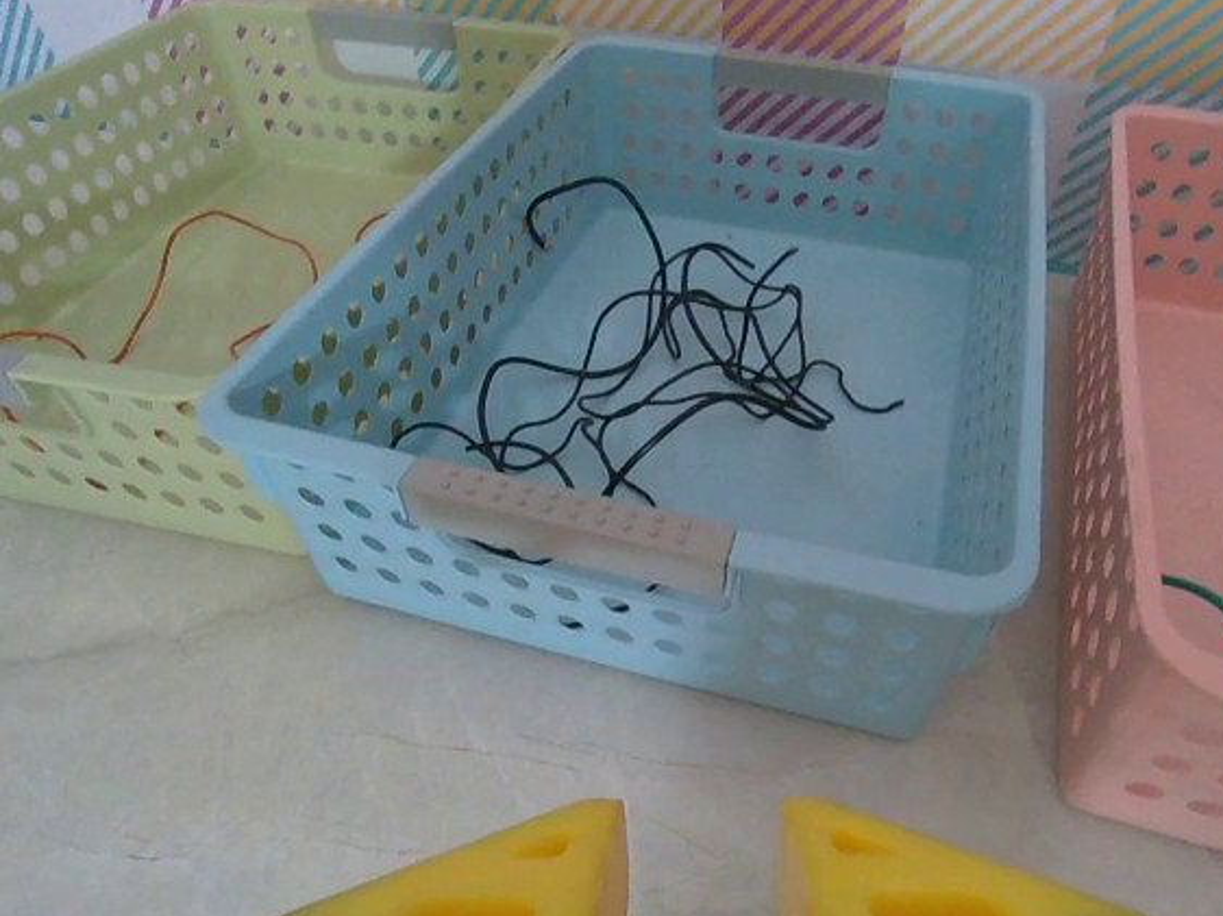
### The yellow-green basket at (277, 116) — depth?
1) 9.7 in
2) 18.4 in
2) 18.4 in

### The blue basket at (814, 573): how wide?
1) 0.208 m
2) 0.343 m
1) 0.208 m

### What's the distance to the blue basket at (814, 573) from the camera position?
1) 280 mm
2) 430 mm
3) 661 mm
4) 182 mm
4) 182 mm

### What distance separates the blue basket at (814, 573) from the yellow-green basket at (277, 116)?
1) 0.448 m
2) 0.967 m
1) 0.448 m

